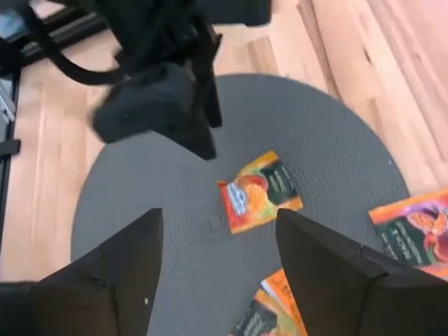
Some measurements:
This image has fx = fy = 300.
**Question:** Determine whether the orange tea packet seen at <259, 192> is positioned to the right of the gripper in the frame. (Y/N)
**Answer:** Y

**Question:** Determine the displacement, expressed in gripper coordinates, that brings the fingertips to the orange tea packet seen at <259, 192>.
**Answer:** right: 5.7 centimetres, then down: 7.7 centimetres, then forward: 19.0 centimetres

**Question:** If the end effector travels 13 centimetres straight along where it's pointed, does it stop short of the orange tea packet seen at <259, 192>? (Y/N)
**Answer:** Y

